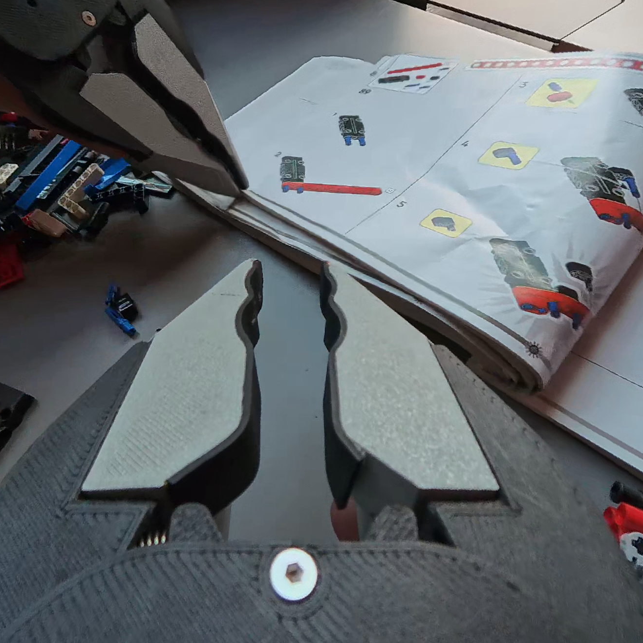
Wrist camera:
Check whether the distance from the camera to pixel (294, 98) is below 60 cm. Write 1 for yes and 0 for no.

1

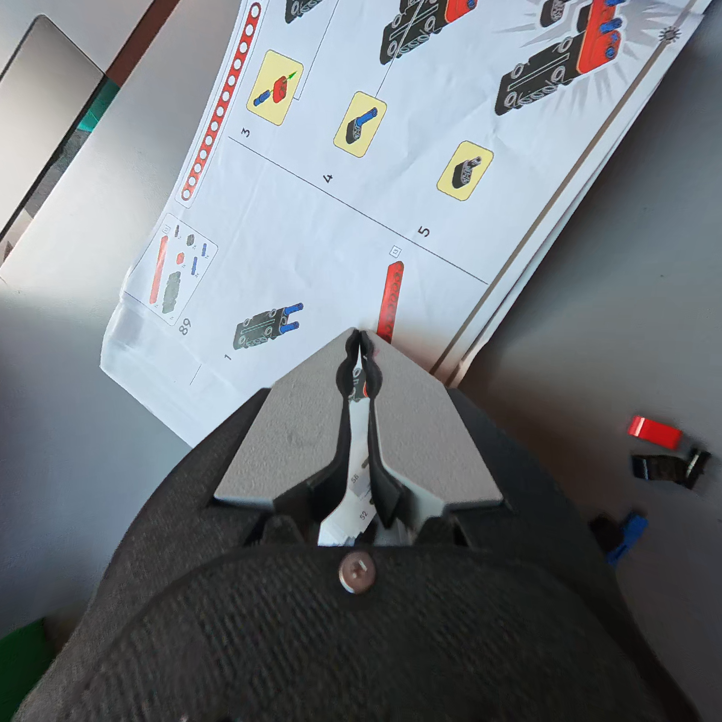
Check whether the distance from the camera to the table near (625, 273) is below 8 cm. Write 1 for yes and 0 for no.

0

